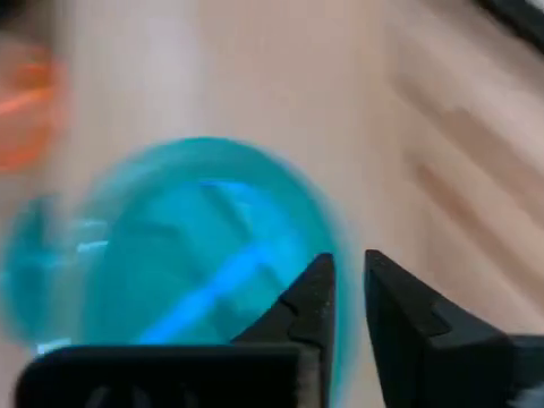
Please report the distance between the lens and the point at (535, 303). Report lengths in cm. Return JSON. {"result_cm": 24.0}
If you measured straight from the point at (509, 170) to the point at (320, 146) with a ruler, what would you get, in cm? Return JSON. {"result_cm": 15.4}
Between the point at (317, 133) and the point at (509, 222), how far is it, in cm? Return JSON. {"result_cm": 17.0}
